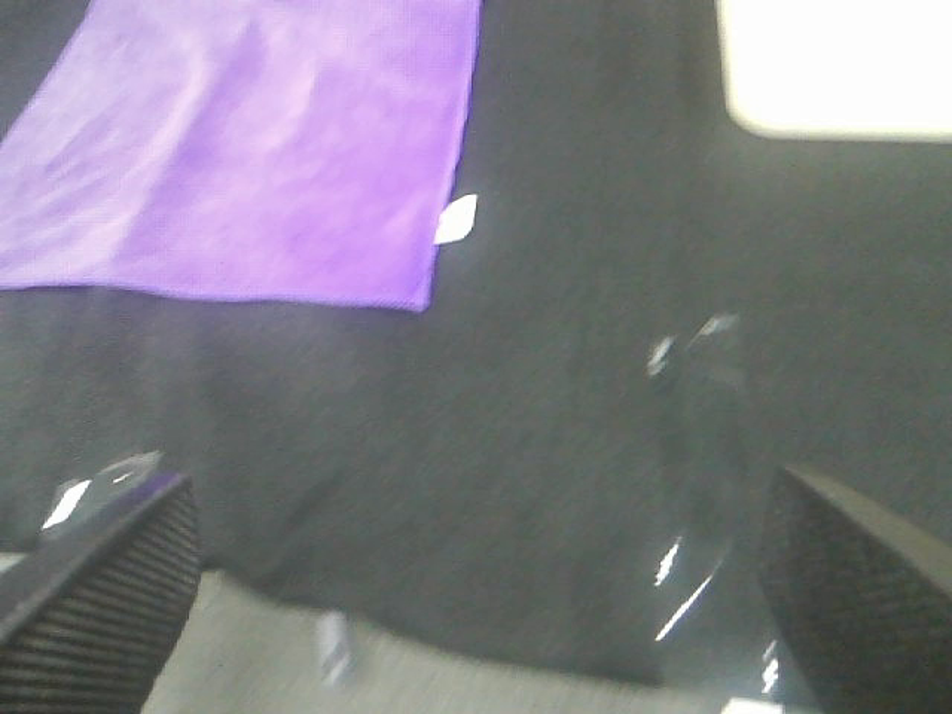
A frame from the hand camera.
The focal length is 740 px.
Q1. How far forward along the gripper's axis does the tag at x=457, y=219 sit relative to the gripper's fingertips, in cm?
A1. 33.7 cm

